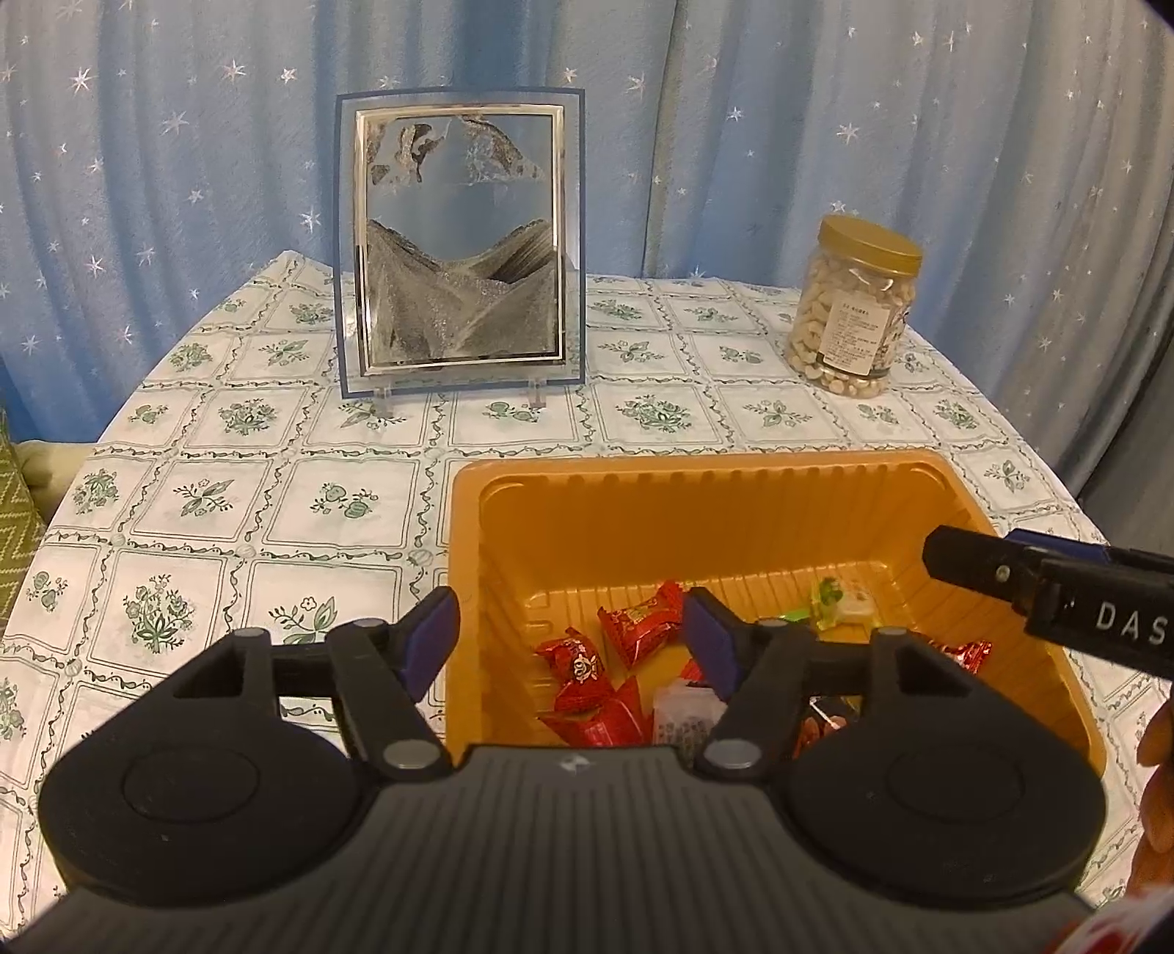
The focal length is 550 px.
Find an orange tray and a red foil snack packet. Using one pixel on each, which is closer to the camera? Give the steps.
Orange tray: at (552, 541), depth ~ 25.7 cm
Red foil snack packet: at (577, 664), depth ~ 22.0 cm
Comparison: 22.0 < 25.7
Closer: red foil snack packet
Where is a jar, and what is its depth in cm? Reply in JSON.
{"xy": [862, 269], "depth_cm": 37.4}
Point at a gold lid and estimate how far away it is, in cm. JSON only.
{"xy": [850, 236], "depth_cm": 36.8}
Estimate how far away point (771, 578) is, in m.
0.28
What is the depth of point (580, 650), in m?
0.22
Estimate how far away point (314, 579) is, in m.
0.26
